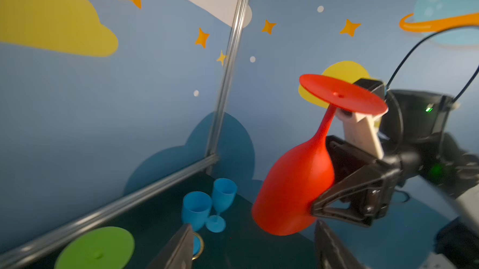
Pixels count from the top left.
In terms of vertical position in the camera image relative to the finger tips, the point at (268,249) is further down.
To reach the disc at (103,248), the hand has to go left.
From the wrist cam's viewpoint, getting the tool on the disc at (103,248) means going down.
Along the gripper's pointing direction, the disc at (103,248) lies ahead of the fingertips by 0.09 m.
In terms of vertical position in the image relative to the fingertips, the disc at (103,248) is further down.
